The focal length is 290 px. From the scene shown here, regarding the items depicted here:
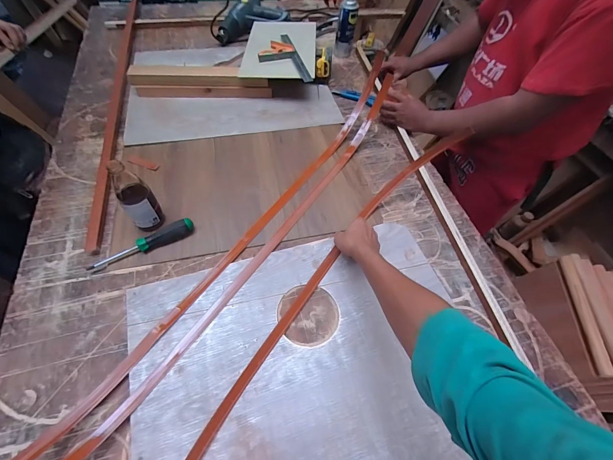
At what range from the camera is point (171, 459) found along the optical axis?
433 mm

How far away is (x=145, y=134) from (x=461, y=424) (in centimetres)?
88.1

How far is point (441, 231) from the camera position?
0.692 m

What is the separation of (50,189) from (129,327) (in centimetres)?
41.1

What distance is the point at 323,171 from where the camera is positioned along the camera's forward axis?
29.97 inches

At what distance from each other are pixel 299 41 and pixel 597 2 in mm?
706

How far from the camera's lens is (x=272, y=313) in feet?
1.835

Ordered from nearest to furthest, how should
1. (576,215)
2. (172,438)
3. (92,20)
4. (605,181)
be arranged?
(172,438)
(92,20)
(605,181)
(576,215)

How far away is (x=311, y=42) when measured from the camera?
3.109ft

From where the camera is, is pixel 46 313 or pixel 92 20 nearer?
pixel 46 313

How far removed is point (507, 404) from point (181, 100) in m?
0.939

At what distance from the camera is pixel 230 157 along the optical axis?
762 millimetres

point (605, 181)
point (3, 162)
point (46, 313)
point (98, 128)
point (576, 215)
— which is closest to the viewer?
point (46, 313)

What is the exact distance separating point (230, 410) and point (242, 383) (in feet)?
0.134

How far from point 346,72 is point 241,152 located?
0.537 meters

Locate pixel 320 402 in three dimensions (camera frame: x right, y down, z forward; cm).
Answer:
(2.3, 28.5, 48.6)

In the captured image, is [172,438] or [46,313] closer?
[172,438]

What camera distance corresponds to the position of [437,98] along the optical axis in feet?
7.175

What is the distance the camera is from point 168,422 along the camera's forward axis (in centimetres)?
45.8

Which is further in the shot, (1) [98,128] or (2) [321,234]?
(1) [98,128]

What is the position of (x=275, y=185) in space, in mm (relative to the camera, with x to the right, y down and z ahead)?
(-77, -111, 729)

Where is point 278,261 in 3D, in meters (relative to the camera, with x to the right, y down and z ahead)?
(-0.058, 0.066, 0.621)

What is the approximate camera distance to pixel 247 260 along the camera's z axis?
618mm
